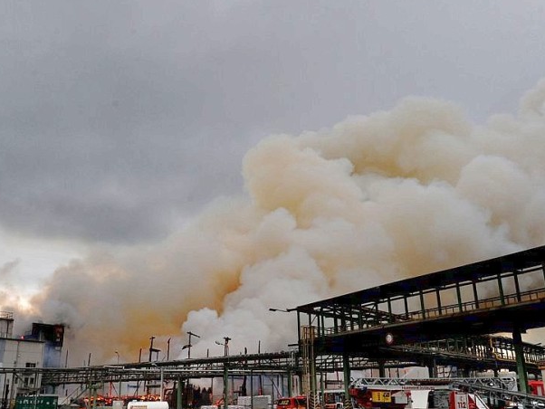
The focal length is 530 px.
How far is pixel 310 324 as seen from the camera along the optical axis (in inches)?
1884

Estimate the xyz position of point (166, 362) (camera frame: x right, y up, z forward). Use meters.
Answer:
(-12.96, -19.26, 64.06)

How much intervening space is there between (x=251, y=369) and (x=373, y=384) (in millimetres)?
43181

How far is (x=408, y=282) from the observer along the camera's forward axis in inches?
1618

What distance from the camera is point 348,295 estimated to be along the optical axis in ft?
150

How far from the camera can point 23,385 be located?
2731 inches

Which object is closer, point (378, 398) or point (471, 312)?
point (378, 398)

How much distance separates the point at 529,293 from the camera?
35.2 metres

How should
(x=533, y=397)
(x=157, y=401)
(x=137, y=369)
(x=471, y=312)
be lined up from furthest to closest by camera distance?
(x=137, y=369) > (x=157, y=401) > (x=471, y=312) > (x=533, y=397)

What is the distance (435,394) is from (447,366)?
45935 millimetres

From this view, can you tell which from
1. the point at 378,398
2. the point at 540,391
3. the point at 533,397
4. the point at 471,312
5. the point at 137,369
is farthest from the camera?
the point at 137,369

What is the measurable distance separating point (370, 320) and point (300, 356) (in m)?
8.62

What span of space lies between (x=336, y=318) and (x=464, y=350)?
77.4 feet

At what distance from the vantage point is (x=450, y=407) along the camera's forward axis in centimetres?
2722

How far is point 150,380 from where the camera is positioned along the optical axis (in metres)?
73.8

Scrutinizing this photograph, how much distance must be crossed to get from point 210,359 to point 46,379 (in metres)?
30.8

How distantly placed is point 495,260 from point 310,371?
2123 cm

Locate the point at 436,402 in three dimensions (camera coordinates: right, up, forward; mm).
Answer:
(8343, -10065, 27096)

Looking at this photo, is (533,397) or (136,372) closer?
(533,397)

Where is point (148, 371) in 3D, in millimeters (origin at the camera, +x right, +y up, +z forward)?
(-15952, -21575, 67783)

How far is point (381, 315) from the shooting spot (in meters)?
51.4

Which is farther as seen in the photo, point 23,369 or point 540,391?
point 23,369

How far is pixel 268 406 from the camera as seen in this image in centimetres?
6454
